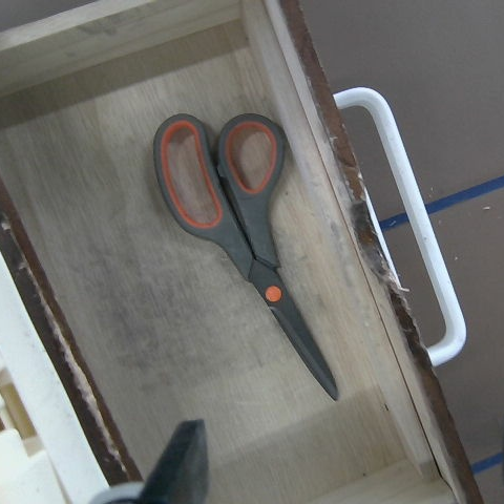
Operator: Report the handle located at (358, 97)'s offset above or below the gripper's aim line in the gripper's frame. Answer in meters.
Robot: up: 0.132
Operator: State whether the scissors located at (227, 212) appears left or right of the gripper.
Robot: left
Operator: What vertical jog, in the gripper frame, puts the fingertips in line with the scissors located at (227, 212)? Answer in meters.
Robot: up: 0.068
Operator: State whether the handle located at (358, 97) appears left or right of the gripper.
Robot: right
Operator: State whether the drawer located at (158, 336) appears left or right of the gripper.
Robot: left
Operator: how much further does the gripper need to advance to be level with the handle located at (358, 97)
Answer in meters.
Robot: 0.121
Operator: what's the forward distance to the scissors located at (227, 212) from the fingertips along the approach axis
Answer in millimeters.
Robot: 136
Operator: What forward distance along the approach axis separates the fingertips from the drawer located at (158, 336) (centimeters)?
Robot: 13.4
